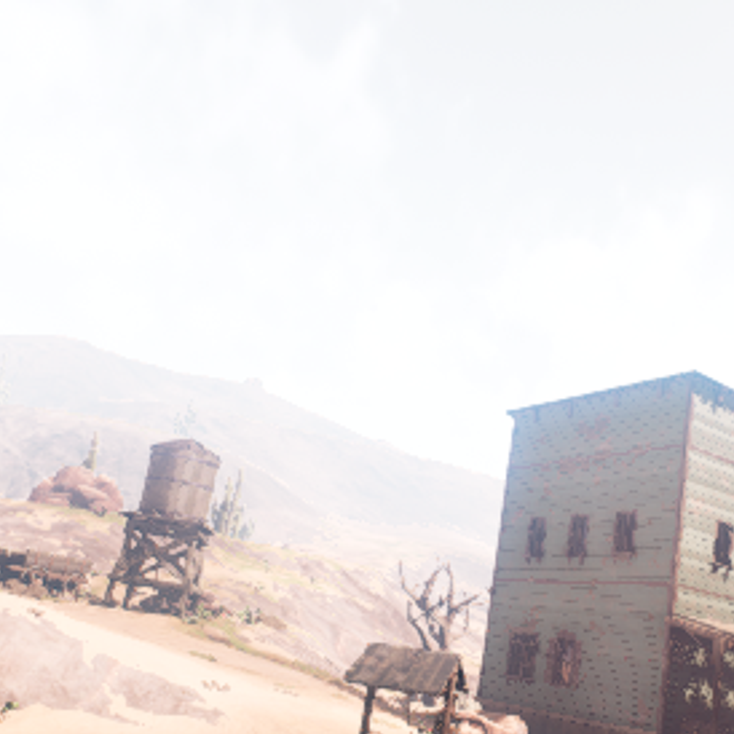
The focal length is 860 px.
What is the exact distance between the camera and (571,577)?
25528 millimetres

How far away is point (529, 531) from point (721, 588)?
6.93 m

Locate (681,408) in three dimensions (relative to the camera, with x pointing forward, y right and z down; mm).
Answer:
(23791, 9238, 1264)

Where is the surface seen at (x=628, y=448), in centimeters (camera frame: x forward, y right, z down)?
(2518, 810, 257)

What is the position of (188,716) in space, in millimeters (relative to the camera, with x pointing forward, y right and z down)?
(18373, -3669, 7556)

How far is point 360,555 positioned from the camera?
244 ft

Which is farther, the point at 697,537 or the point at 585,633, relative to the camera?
the point at 585,633

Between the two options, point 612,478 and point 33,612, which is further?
point 612,478

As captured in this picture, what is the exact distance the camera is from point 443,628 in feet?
118

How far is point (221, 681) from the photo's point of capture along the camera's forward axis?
21.3 meters

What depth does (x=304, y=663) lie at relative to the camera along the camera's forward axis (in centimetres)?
3239

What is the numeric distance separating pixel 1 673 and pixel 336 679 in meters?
14.4

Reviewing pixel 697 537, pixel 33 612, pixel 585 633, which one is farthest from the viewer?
pixel 585 633

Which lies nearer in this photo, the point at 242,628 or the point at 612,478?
the point at 612,478

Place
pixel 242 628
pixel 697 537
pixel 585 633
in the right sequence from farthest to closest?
pixel 242 628
pixel 585 633
pixel 697 537

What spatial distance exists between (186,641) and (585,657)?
13.0 metres

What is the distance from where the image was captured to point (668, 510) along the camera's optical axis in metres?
23.0

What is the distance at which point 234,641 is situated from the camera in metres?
31.8

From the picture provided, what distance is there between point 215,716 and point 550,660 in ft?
36.7

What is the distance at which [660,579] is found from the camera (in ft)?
73.6

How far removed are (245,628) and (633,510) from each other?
55.6ft

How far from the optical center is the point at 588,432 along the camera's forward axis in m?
27.0

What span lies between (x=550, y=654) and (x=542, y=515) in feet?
15.3
